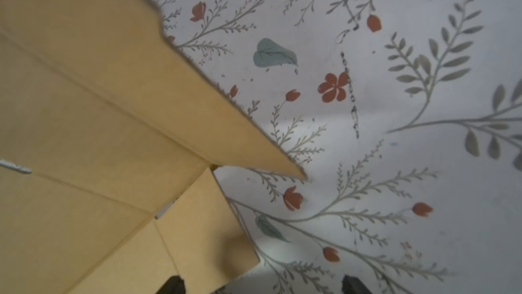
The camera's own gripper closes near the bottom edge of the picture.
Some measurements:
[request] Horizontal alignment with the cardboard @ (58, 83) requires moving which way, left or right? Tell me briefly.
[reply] The cardboard @ (58, 83)? left.
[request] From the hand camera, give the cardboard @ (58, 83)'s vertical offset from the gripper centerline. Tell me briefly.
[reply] Move 7.2 centimetres up.
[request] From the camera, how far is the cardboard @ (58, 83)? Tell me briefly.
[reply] 7.8 centimetres.
